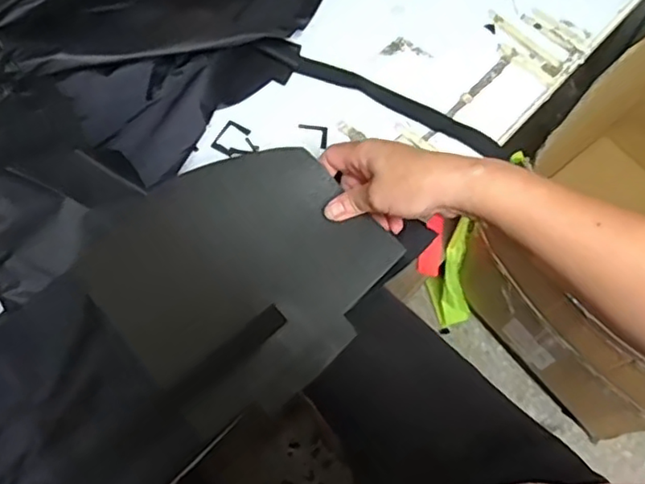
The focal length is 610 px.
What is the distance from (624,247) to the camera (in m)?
0.397

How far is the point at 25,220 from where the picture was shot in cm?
49.2

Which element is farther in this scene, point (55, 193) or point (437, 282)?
point (437, 282)

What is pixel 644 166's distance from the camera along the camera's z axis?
1.378 metres

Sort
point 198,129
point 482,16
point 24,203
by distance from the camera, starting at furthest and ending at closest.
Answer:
point 482,16 > point 198,129 > point 24,203

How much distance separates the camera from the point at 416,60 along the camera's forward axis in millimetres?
618

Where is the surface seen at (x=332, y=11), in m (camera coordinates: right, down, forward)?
(0.010, -0.233, 0.622)

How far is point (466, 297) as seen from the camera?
123.4 cm

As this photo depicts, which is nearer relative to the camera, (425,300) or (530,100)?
(530,100)

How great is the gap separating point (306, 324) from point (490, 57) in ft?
1.109

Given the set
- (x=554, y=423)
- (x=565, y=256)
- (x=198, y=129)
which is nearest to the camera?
(x=565, y=256)

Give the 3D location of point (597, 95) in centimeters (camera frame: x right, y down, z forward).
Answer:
(59.5, -31.8, 133.2)

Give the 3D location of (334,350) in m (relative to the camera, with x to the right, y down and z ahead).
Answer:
(0.009, 0.081, 0.459)

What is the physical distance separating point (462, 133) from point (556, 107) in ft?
2.157

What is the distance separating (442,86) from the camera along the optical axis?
23.87 inches

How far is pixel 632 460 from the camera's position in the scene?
117.9cm

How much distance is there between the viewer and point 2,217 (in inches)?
18.99

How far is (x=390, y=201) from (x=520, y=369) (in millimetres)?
885

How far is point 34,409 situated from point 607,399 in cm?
85.8

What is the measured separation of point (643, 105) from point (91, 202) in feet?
3.893

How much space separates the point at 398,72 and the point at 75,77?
30.2 centimetres

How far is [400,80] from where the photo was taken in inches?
24.10

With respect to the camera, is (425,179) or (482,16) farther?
(482,16)
